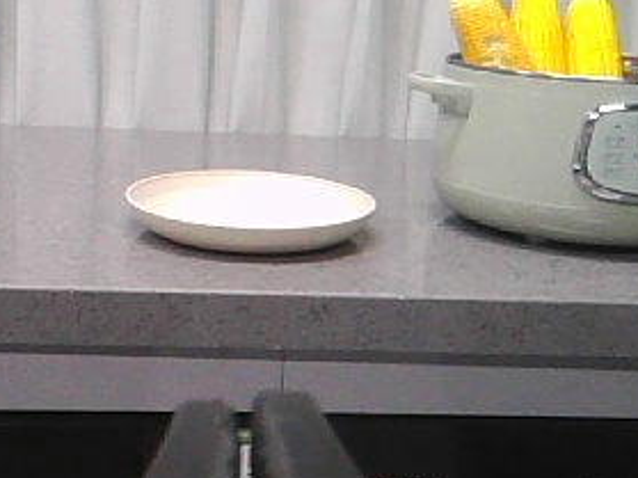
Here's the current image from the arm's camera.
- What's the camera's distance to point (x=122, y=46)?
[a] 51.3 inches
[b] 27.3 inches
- a
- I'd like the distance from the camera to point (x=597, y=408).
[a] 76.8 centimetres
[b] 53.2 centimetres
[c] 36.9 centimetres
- a
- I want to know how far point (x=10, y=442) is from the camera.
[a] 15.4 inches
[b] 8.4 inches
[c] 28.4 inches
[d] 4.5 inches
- c
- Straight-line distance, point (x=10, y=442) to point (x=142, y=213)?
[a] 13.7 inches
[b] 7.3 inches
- b
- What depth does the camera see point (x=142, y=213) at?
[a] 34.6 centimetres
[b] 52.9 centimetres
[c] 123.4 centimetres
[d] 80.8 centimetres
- d
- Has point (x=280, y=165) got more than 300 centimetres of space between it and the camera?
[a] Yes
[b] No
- b
